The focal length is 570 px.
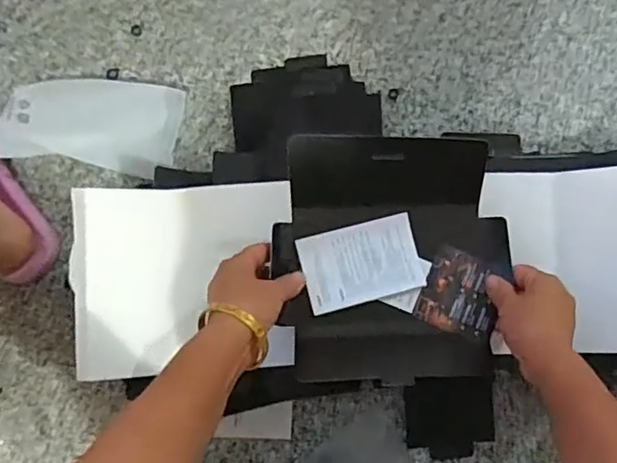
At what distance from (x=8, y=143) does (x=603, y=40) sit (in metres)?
0.67

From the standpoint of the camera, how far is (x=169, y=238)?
59.5 centimetres

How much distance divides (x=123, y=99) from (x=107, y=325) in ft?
0.82

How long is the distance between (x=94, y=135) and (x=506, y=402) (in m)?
0.54

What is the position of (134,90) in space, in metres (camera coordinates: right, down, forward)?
(-0.184, -0.151, 0.664)

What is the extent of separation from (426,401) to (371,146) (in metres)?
0.29

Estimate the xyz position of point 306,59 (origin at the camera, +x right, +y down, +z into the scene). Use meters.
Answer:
(0.001, -0.193, 0.668)

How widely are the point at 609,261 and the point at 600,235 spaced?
2.7 cm

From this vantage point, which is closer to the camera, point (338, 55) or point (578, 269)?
point (578, 269)

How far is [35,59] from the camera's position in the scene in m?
0.71

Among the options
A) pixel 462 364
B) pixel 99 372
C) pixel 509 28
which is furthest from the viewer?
pixel 509 28

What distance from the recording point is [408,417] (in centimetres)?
61.3

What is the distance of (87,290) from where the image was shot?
56.5 centimetres

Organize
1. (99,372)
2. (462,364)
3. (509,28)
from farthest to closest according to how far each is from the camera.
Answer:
(509,28)
(99,372)
(462,364)

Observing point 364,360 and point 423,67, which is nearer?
point 364,360

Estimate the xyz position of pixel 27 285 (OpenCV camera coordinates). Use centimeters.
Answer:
(-30.4, 6.1, 67.6)

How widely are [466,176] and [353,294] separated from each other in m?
0.15

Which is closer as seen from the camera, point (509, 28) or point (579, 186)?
point (579, 186)

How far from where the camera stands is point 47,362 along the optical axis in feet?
2.21

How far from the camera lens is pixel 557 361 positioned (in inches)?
15.44

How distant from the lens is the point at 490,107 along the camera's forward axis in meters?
0.64

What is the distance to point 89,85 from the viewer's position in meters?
0.66

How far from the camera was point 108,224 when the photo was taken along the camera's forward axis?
0.58m
